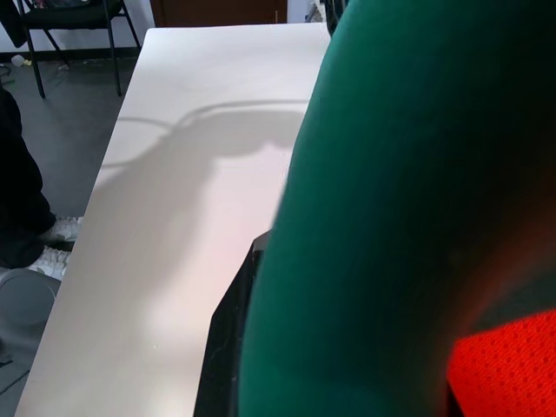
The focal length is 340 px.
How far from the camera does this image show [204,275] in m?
0.22

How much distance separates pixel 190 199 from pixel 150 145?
3.48 inches

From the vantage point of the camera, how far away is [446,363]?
0.07m

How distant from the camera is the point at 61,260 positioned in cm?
95.5

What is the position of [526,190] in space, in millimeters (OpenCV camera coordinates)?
(45, -3, 61)

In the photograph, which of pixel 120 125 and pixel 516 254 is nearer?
pixel 516 254

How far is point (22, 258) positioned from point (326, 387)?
1089 millimetres

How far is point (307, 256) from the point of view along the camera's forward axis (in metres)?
0.06

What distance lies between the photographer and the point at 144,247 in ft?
0.76

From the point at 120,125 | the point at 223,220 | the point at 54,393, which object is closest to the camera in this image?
the point at 54,393

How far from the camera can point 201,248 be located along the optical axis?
9.14 inches

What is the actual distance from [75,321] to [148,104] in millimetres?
254

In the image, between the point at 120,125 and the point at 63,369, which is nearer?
the point at 63,369

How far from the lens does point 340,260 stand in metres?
0.06

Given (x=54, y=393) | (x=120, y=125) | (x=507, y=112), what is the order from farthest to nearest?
(x=120, y=125) > (x=54, y=393) > (x=507, y=112)

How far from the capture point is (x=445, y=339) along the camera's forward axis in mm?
71

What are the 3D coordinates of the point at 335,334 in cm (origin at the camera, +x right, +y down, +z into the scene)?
(1.1, 2.2, 6.1)

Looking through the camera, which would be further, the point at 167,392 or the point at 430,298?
the point at 167,392

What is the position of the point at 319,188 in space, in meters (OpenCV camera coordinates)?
(0.008, -0.004, 0.063)

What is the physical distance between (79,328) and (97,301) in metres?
0.02

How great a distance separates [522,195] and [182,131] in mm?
311

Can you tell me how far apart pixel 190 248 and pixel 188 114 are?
0.18 metres

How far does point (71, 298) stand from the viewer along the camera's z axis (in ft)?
0.67
